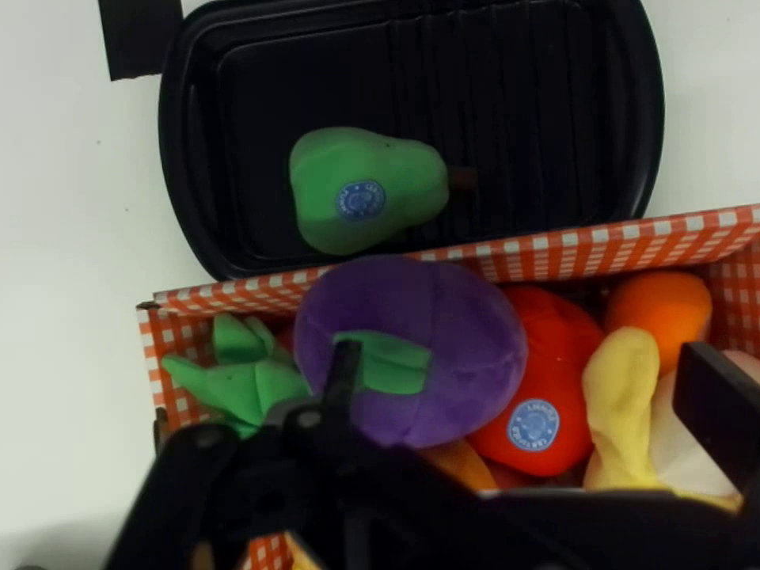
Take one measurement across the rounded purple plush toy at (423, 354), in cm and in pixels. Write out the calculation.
Physical size ≈ 7.9 cm
Endpoints: (294, 334), (523, 371)
Size in the image = sqrt((523 - 294)^2 + (371 - 334)^2) = 232 px
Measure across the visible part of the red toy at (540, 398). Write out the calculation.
Physical size ≈ 7.5 cm
Endpoints: (522, 471), (565, 300)
Size in the image = sqrt((565 - 522)^2 + (471 - 300)^2) = 176 px
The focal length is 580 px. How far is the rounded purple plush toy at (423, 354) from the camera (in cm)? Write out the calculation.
Distance from the camera = focal length * physical size / size in the image = 580 * 7.9 / 232 = 19.8 cm
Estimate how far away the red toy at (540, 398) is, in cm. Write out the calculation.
Distance from the camera = focal length * physical size / size in the image = 580 * 7.5 / 176 = 24.7 cm
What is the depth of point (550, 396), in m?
0.234
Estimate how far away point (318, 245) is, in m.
0.283
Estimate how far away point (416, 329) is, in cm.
18.5
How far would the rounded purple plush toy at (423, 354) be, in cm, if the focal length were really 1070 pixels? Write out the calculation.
Distance from the camera = focal length * physical size / size in the image = 1070 * 7.9 / 232 = 36.4 cm
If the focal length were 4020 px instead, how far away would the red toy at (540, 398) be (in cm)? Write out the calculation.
Distance from the camera = focal length * physical size / size in the image = 4020 * 7.5 / 176 = 171.3 cm
